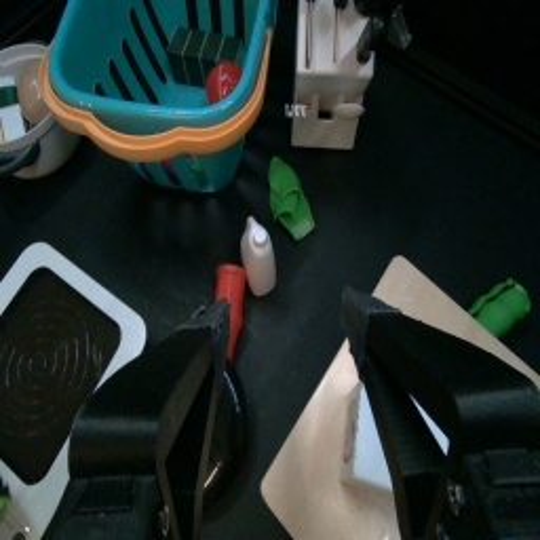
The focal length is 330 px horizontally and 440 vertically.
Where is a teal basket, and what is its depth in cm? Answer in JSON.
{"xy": [104, 64], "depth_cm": 35.3}
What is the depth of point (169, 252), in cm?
37.9
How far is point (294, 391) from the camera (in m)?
0.323
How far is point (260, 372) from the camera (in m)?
0.330
